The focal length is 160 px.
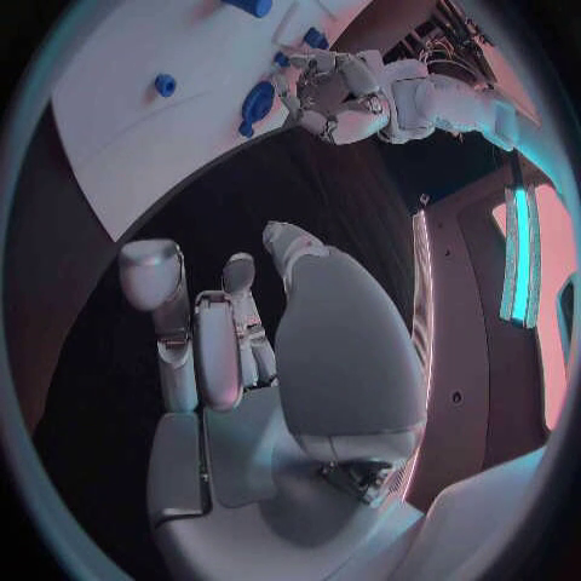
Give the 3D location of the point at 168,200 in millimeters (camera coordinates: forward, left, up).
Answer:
(192, 173, 106)

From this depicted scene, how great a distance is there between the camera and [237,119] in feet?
0.611

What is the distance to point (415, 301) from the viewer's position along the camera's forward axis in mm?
1802

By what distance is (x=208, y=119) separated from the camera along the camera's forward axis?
14.2cm

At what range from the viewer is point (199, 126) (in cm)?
13.9

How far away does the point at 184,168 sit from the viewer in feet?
0.579

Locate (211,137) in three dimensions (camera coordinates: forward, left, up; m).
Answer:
(0.174, 0.103, 0.167)

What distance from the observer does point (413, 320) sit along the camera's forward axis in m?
1.696

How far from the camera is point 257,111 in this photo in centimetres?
18.5

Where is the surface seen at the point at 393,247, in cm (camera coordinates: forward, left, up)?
(152.8, -116.4, 36.7)

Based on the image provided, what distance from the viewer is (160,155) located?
120 millimetres

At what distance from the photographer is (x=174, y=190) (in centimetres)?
19.1

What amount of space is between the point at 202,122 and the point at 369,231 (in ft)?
4.243
